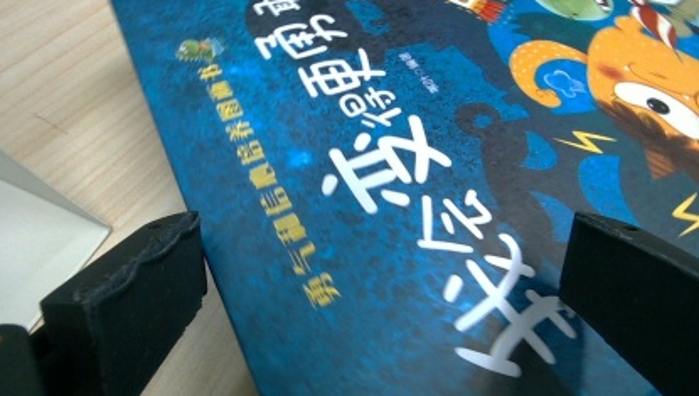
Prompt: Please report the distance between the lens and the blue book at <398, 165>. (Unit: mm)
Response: 109 mm

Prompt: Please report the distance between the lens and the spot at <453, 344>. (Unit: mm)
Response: 85 mm

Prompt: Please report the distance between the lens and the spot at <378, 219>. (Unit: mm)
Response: 98 mm

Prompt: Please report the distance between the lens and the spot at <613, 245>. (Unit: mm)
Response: 73 mm

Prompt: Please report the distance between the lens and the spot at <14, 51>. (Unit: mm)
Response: 173 mm

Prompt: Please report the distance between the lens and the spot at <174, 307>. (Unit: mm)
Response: 73 mm

